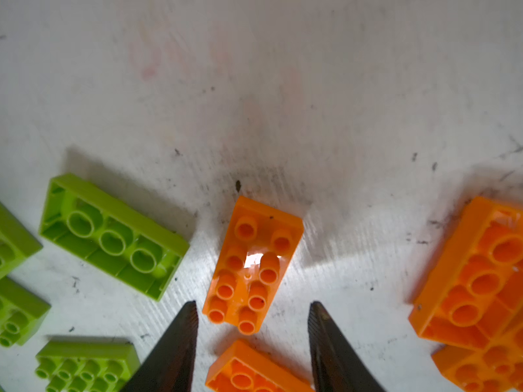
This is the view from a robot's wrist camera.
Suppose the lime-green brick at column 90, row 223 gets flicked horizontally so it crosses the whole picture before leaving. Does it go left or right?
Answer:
right
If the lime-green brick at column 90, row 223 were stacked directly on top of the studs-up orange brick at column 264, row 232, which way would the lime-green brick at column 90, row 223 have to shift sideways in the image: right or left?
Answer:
right
